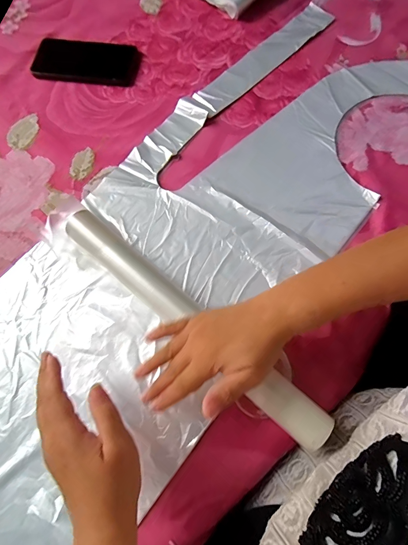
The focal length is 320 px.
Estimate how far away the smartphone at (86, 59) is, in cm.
51.0
